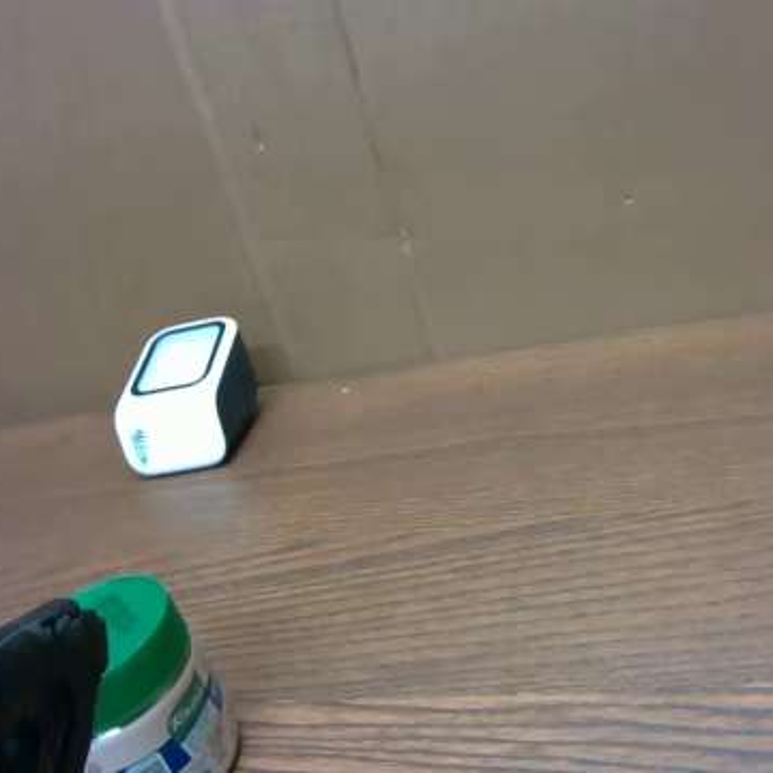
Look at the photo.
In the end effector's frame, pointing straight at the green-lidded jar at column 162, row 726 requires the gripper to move down.
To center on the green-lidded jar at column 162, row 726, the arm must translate left.
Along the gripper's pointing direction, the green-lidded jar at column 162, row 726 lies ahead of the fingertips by 4.4 inches.
